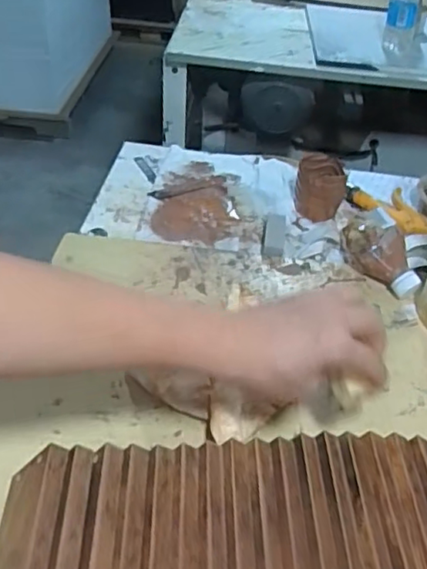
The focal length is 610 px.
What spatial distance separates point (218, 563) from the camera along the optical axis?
0.422m

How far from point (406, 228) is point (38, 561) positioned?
0.610m

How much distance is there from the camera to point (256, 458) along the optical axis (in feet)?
1.579

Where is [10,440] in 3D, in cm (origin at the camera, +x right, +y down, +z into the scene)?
(-17.8, 13.6, 55.1)

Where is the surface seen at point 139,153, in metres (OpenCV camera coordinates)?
(-0.117, -0.208, 0.965)

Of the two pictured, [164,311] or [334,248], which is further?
[334,248]

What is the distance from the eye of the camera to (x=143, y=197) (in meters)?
0.862

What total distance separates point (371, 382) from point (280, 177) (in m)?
0.494

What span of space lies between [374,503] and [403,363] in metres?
0.208

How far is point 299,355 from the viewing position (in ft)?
1.424

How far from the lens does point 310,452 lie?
19.36 inches

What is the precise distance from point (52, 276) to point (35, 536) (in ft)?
0.621

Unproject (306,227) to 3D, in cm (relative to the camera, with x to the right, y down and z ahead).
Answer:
(12.7, -7.8, 82.6)

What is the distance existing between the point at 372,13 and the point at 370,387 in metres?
1.230

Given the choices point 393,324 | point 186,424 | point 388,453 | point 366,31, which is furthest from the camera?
point 366,31

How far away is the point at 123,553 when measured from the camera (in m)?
0.426

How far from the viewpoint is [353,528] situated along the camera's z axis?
1.467ft

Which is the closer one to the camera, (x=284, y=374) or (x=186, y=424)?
(x=284, y=374)

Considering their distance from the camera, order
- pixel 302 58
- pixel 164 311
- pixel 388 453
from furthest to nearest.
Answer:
pixel 302 58 > pixel 388 453 > pixel 164 311

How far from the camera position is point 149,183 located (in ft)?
2.930

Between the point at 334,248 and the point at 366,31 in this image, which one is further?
the point at 366,31

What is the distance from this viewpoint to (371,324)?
1.528 ft

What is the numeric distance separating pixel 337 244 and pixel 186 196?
226mm
